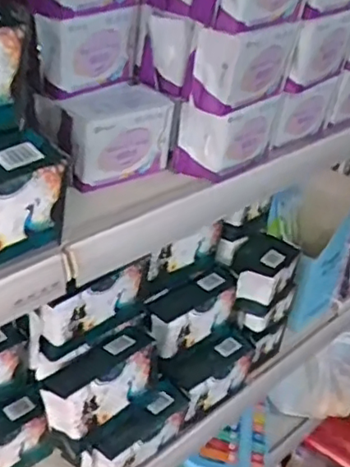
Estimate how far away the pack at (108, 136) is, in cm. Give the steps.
Endpoints: (55, 136), (171, 136)
Physical size ≈ 11.9 cm
Apparent size = 171 - 55 = 116 px
Focal length ≈ 610 px
Distance = focal length × physical size / apparent size = 610 × 11.9 / 116 = 62.6 cm
